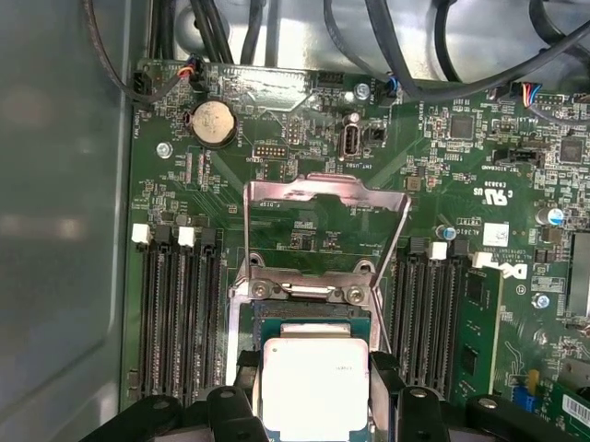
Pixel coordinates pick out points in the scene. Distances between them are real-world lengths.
The distance of point 64,185 from point 533,292 is about 22 cm.
The range from the camera to point 496,275 is 16 cm.
In camera coordinates, point 18,303 has a depth of 11 cm.
